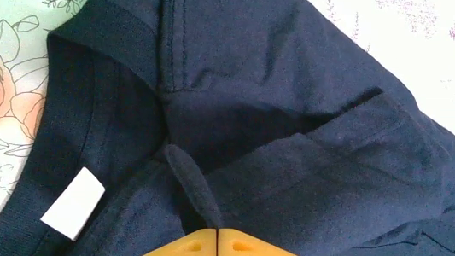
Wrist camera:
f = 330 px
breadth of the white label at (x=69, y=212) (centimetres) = 1.5
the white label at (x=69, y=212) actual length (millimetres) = 27
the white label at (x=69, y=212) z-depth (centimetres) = 14.1
